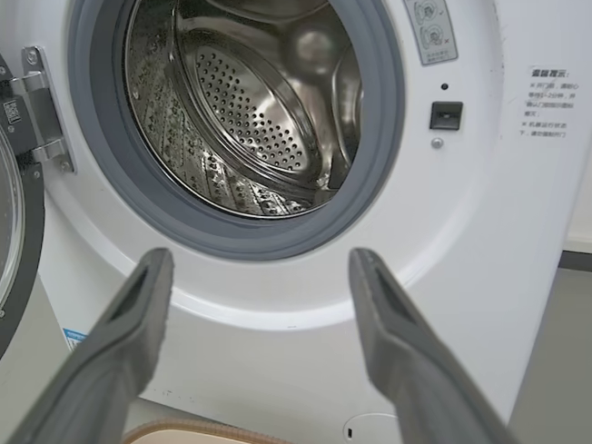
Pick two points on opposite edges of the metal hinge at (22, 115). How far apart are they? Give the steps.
Physical size ≈ 5.6 cm
Opposite edges: (3, 121), (54, 107)
Size in the image = √((54 - 3)² + (121 - 107)²) = 53 px
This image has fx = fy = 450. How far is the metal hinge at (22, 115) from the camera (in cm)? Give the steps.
Depth = focal length · physical size / size in the image = 450 · 5.6 / 53 = 47.5 cm
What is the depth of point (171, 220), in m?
0.53
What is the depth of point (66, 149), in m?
0.53
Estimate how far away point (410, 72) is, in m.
0.35
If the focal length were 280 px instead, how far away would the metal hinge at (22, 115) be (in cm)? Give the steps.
Depth = focal length · physical size / size in the image = 280 · 5.6 / 53 = 29.6 cm
